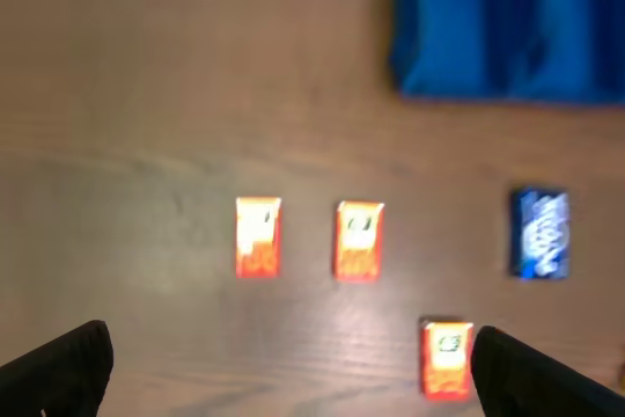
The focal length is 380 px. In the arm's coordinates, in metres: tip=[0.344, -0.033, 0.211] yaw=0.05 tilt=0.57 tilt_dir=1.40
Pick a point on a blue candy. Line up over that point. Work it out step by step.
Blue candy: at (539, 233)
Going straight down, the gripper lands at: (263, 273)
Error right in the image ≈ 0.225 m
Error up in the image ≈ 0.039 m
Image right, in the arm's axes = (cos(yaw), sin(yaw)) = (cos(0.05), sin(0.05)) = (0.999, 0.050)
Image up, in the arm's axes = (-sin(yaw), cos(yaw)) = (-0.050, 0.999)
Move = error right * image right + error up * image up = 0.225 * (0.999, 0.050) + 0.039 * (-0.050, 0.999) = (0.223, 0.050) m
Goal = tip + move = (0.344, -0.033) + (0.223, 0.050) = (0.567, 0.017) m
Length of the move = sqrt(0.223^2 + 0.050^2) = 0.229 m
Already lined up (within 0.02 m)? 0.229 >= 0.02, so no
